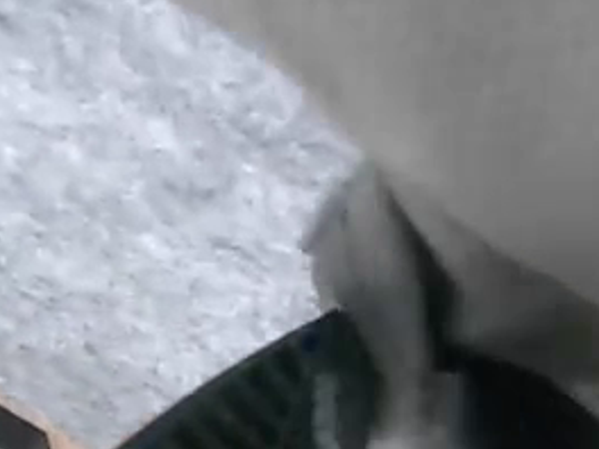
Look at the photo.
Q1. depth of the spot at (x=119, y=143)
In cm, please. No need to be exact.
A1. Approximately 13cm.

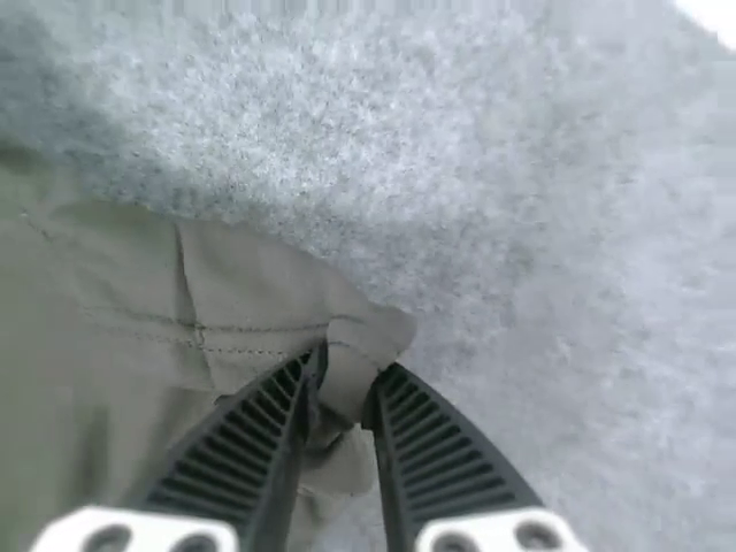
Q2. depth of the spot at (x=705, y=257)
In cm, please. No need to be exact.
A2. Approximately 26cm.

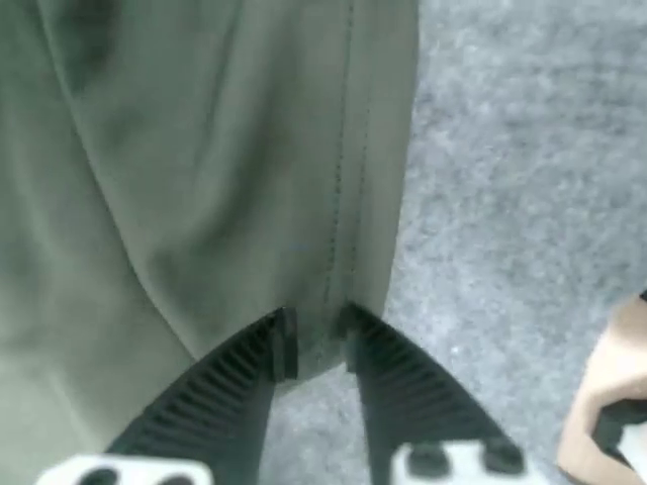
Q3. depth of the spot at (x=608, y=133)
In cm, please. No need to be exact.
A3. Approximately 11cm.

